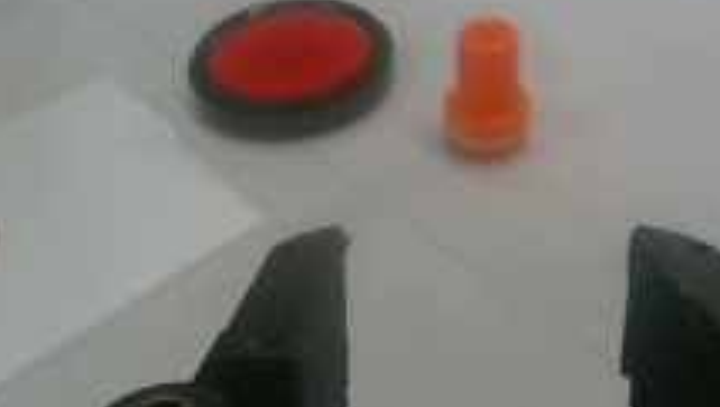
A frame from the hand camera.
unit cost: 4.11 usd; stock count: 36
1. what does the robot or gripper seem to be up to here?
it looks like the open gripper is lined up to reach for something on the table.
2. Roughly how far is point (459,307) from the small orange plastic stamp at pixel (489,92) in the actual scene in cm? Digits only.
6.6
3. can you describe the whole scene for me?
a pale surface holds a round red item with a dark rim, a small orange plastic piece and what looks like a white sheet of paper on the left. two dark gripper fingers stick up from the bottom of the view, spread apart. the picture is a bit blurry.
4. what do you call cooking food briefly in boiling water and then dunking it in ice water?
blanching
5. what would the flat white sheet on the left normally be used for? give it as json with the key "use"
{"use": "writing, drawing or printing on"}
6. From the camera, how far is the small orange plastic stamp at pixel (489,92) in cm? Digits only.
21.1
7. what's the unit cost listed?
4.11 usd
